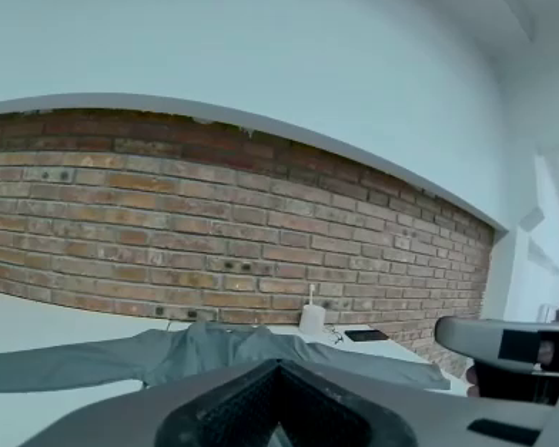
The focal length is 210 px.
<question>Work out how far the robe at column 207, row 349 is from the camera's viewpoint. Answer in a sentence.</question>
<answer>The distance from the camera to the robe at column 207, row 349 comes out to 49.0 cm.</answer>
<question>Give me the depth of the point at column 190, row 157. Answer in a sentence.</question>
<answer>From the lens, the point at column 190, row 157 is about 67.1 cm away.</answer>
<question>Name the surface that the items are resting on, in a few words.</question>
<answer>A white tabletop or counter.</answer>
<question>How far is it from the robe at column 207, row 349 over to the point at column 342, row 329? Answer in a sentence.</question>
<answer>The distance from the robe at column 207, row 349 to the point at column 342, row 329 is 53.2 cm.</answer>
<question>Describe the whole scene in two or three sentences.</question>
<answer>A grey-green long-sleeved garment lies spread out on a white surface in front of a brick wall, with a white wall above. Behind it are a small white object with a thin upright piece, a flat black item and what looks like a thin dark cord or pair of glasses. Dark gripper parts fill the bottom of the view, and a grey and black device is at the right.</answer>
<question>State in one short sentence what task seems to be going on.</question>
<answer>A garment is laid out flat, probably to be folded.</answer>
